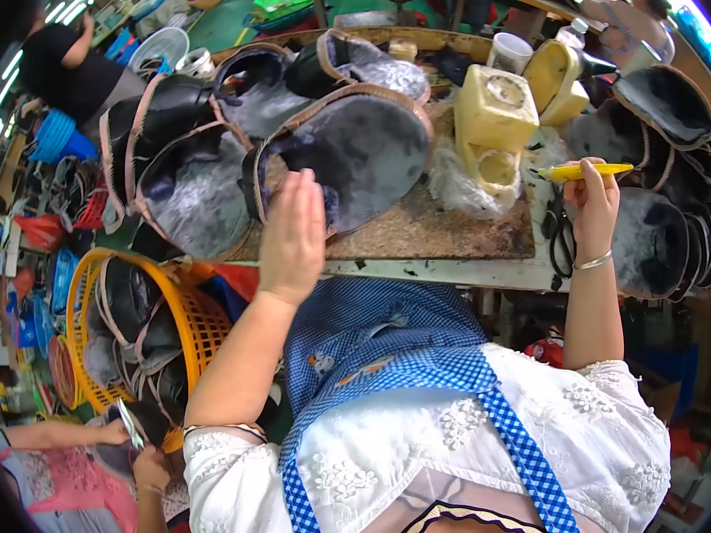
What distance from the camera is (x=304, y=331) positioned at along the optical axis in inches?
22.19

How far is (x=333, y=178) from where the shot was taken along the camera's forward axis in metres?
0.383

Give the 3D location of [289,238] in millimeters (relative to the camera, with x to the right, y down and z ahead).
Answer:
(-69, -29, 278)

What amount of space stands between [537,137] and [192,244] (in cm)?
72.2

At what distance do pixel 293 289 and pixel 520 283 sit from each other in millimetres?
364

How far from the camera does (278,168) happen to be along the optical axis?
44.4cm

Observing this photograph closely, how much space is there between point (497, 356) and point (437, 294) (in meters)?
0.309

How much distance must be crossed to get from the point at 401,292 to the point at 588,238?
15.33 inches

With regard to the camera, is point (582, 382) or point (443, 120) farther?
point (443, 120)

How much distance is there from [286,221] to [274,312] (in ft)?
0.347

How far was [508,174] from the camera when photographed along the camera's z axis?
0.365 m

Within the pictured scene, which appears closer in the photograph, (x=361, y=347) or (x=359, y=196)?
(x=359, y=196)

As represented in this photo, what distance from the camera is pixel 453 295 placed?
0.554 metres

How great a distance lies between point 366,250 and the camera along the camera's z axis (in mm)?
403

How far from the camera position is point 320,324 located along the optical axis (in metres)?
0.567

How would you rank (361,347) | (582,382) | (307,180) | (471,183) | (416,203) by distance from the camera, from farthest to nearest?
(361,347) > (416,203) > (471,183) > (307,180) > (582,382)

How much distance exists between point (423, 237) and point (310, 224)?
18.8 cm

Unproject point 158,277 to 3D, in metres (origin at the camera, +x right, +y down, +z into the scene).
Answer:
(-0.407, 0.022, 0.456)

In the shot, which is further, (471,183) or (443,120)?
(443,120)

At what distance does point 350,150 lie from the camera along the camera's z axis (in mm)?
358

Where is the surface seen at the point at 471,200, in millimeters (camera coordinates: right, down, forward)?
(167, -96, 360)

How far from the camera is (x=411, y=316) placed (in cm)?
52.3

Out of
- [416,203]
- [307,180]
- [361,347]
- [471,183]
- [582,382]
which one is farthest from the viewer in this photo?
[361,347]
